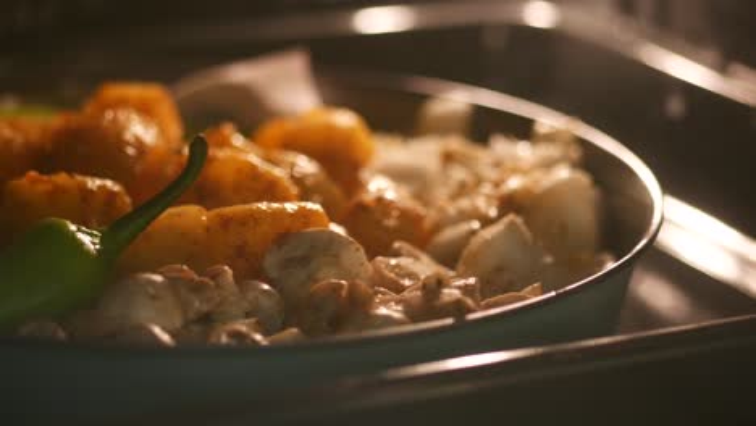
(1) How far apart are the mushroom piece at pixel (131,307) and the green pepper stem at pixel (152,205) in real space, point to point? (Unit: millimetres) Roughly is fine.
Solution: around 44 mm
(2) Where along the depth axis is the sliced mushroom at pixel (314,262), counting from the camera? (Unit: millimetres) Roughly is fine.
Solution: around 505 mm
